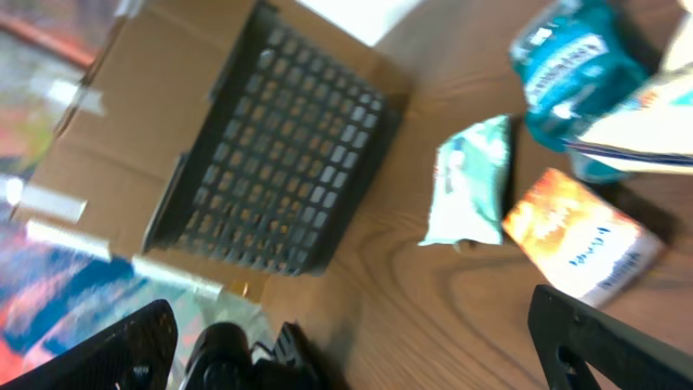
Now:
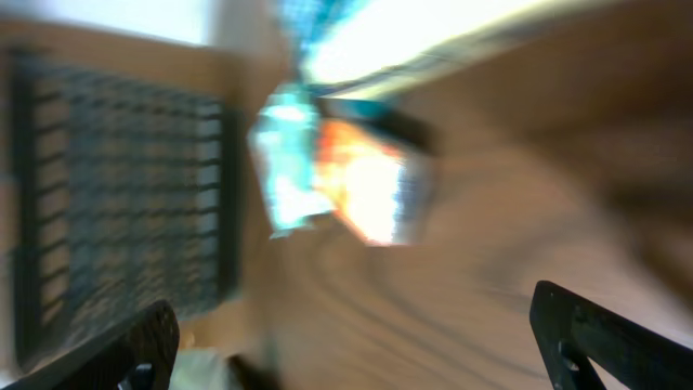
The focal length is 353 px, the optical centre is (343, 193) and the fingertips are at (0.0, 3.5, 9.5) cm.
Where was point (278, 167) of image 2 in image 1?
[454, 185]
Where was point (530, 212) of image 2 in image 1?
out of view
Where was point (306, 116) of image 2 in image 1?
[502, 153]
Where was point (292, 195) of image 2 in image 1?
[457, 214]
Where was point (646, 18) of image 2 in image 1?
out of view
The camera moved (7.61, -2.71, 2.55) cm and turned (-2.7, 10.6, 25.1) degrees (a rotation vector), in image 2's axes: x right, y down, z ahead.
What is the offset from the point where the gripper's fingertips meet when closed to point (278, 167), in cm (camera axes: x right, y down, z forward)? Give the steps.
Match in image 1: (454, 185)
Lens distortion: small
Without the rotation = (454, 185) rotated by (2.7, -10.6, -25.1) degrees = (371, 138)
Disparity in x = 371 − 278 = 93 px
Pixels from centre = 371 − 343 = 28 px
Depth = (focal length × move right − pixels from centre × move ahead) / disparity = (353 × 7.61 − 28 × 2.55) / 93 = (2686.33 − 71.4) / 93 = 2614.93 / 93 = 28.1 cm
Right of the camera = (x − centre x) × depth / focal length = (278 − 343) × 28.1 / 353 = -5.2 cm
Down from the camera = (y − centre y) × depth / focal length = (167 − 193) × 28.1 / 353 = -2.1 cm
Offset = (right, down, depth) − fingertips = (-5.2, -2.1, 28.1) − (0.0, 3.5, 9.5) = (-5.2, -5.6, 18.6) cm
Between the fingers? no
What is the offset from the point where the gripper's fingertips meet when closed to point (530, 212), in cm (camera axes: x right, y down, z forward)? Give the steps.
Match in image 1: out of view, so can't triangulate
Depth by eye ≈ 12.5 cm
Right of the camera = (x − centre x) × depth / focal length = (530 − 343) × 12.5 / 353 = 6.6 cm
Down from the camera = (y − centre y) × depth / focal length = (212 − 193) × 12.5 / 353 = 0.7 cm
Offset = (right, down, depth) − fingertips = (6.6, 0.7, 12.5) − (0.0, 3.5, 9.5) = (6.6, -2.8, 3.0) cm
Between the fingers? no
